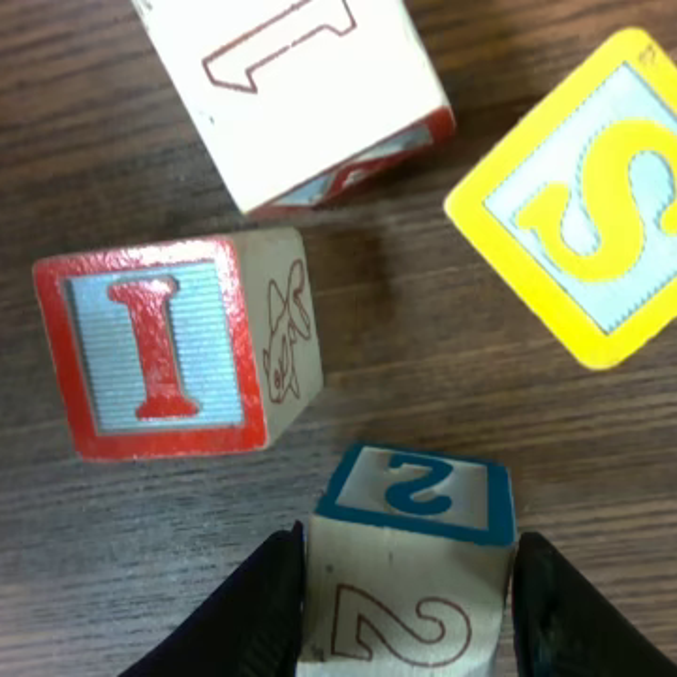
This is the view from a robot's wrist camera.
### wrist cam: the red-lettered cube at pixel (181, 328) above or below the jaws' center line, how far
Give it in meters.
0.038 up

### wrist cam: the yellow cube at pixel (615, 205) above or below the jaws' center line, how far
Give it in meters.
0.056 up

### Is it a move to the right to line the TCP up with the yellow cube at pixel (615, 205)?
Yep

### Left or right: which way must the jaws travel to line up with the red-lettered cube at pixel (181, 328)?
left

